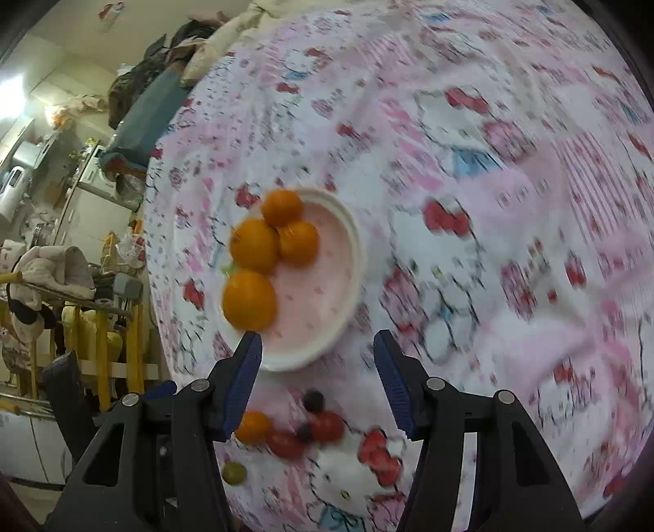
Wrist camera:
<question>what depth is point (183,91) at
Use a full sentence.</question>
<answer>Point (183,91) has a depth from the camera of 53.7 cm.</answer>
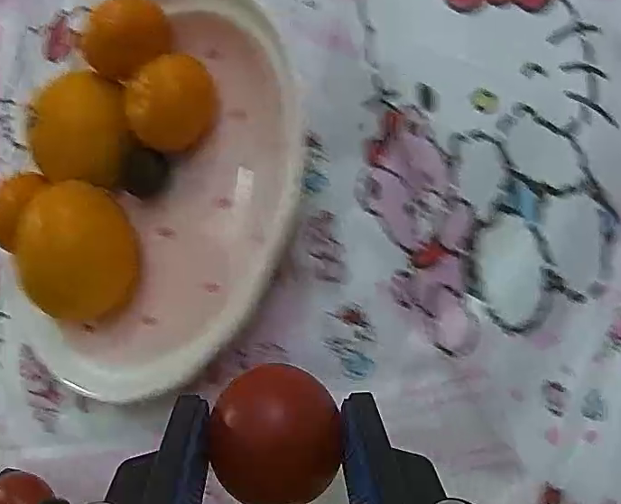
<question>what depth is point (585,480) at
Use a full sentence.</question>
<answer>Point (585,480) has a depth from the camera of 13.2 cm.</answer>
